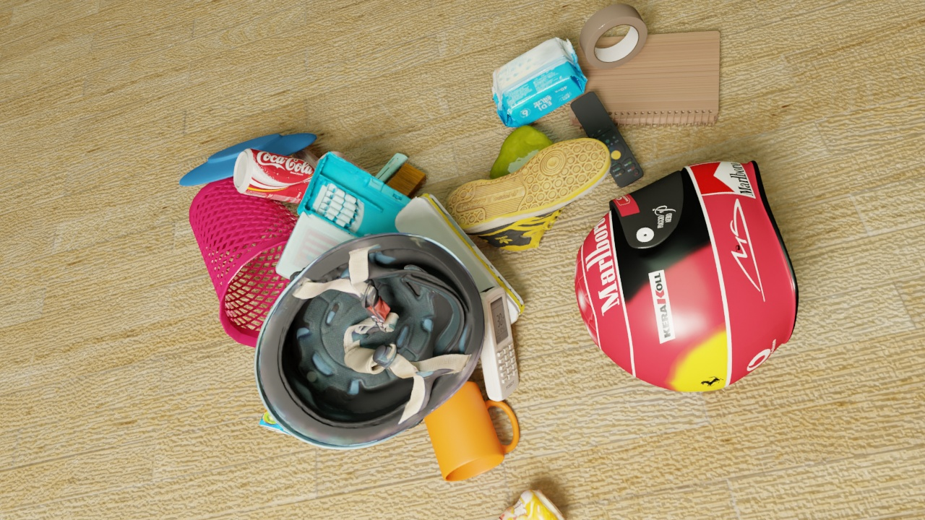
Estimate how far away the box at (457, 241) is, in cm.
87.2
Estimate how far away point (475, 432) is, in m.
0.78
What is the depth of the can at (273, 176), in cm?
94.3
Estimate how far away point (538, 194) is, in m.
0.84
